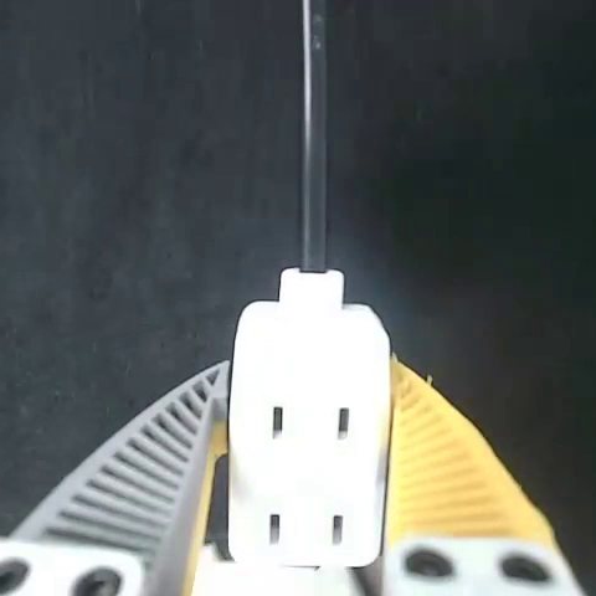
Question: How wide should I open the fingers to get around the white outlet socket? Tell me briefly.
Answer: Looks like 3.4 centimeters.

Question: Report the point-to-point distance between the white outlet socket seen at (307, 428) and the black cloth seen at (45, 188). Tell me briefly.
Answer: approx 12.6 centimeters

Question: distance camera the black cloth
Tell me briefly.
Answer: Depth: 18.7 centimeters.

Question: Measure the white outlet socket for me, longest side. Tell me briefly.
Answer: Best guess, 6.3 centimeters.

